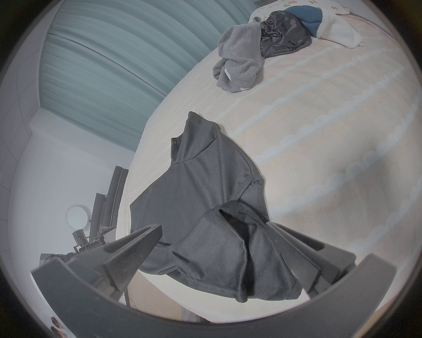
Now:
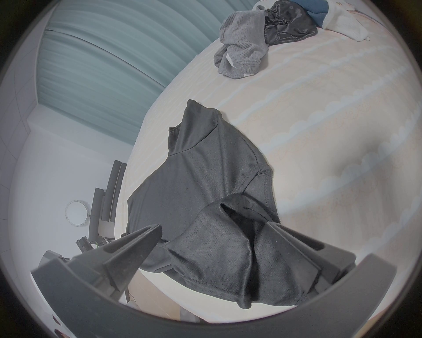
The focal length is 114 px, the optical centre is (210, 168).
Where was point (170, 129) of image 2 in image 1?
[172, 139]
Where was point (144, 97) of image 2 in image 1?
[145, 105]
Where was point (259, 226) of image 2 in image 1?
[253, 229]
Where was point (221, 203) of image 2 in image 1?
[220, 209]
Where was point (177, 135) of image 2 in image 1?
[179, 145]
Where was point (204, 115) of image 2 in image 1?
[204, 127]
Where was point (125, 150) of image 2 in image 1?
[126, 156]
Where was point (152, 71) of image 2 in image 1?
[153, 79]
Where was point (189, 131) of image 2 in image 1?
[190, 141]
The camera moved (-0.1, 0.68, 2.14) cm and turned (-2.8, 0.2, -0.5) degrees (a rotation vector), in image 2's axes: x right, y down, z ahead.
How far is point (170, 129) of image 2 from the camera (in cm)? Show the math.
In image 1: (172, 139)
Lens distortion: small
With the camera's turn undone = (172, 139) rotated by (2.8, -0.2, 0.5) degrees = (171, 133)
Parallax in y = 133 - 129 = 4 px, too small to triangulate
Depth ≈ 31.1 cm
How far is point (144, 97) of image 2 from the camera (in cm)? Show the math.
In image 1: (145, 105)
Lens distortion: too large to triangulate
Depth ≈ 132.8 cm
